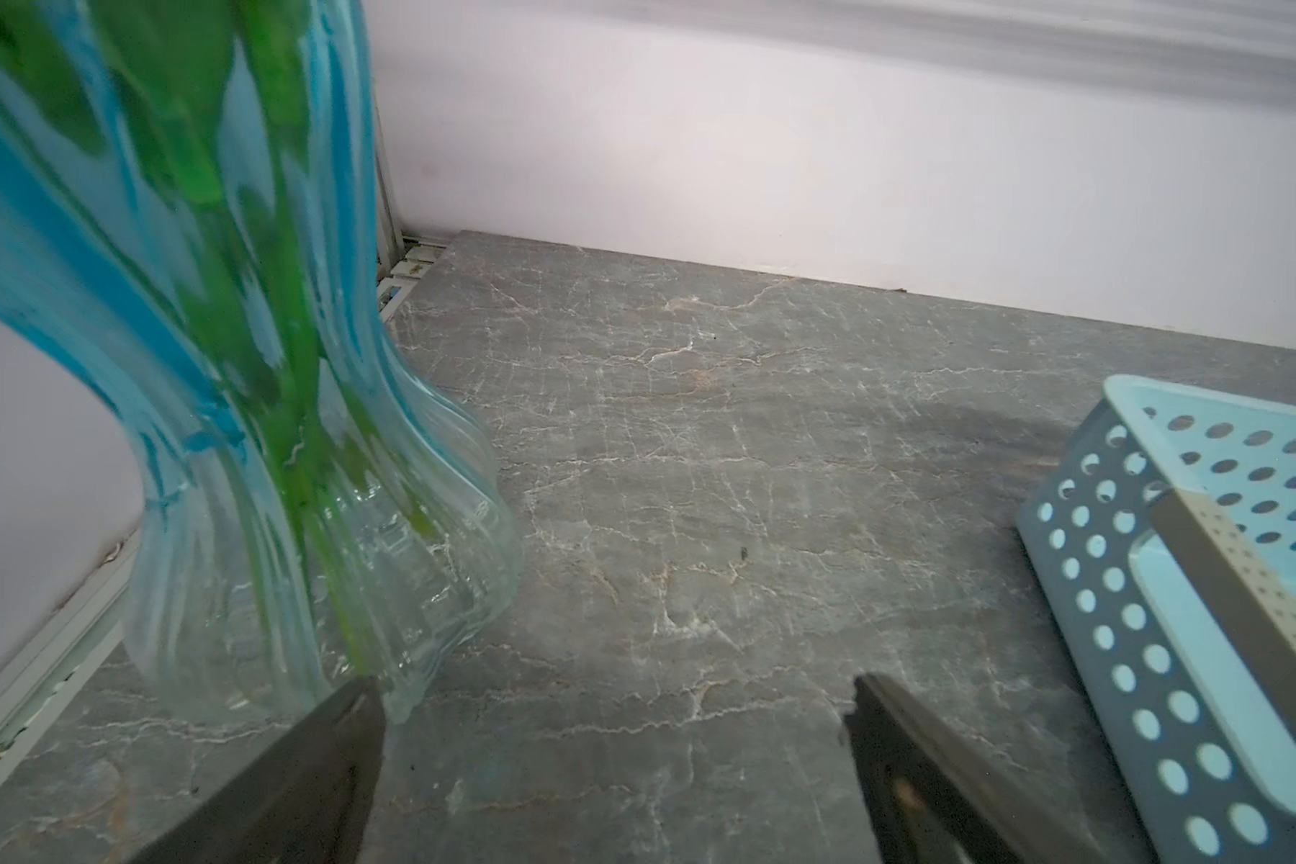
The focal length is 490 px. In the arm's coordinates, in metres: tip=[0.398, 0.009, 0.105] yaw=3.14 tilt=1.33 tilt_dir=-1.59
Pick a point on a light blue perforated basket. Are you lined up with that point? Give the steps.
Light blue perforated basket: at (1087, 526)
Where the gripper would land if it went straight down: (590, 826)
Offset right in the picture ≈ 0.206 m
Offset up in the picture ≈ 0.089 m
Picture right, in the arm's axes = (cos(yaw), sin(yaw)) = (cos(3.14), sin(3.14)) = (-1.000, 0.002)
Picture up, in the arm's axes = (-sin(yaw), cos(yaw)) = (-0.002, -1.000)
Move = offset right * picture right + offset up * picture up = 0.206 * (-1.000, 0.002) + 0.089 * (-0.002, -1.000) = (-0.206, -0.089) m
Target = tip + move = (0.398, 0.009) + (-0.206, -0.089) = (0.192, -0.080) m
Length of the move = sqrt((-0.206)^2 + (-0.089)^2) = 0.224 m
Lined up (within 0.02 m)? 0.224 >= 0.02, so no
